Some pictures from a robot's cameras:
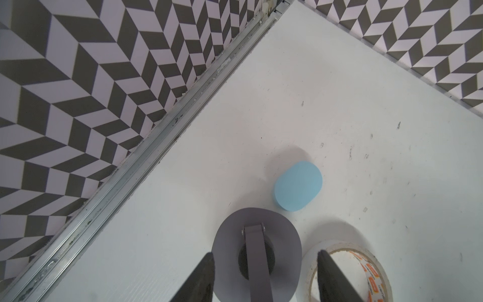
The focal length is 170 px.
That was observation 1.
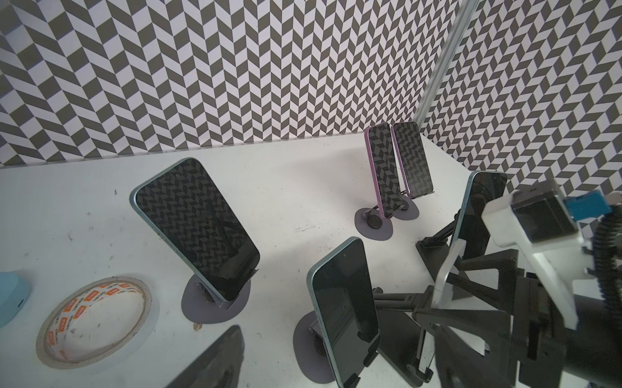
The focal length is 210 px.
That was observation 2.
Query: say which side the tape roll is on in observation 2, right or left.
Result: Left
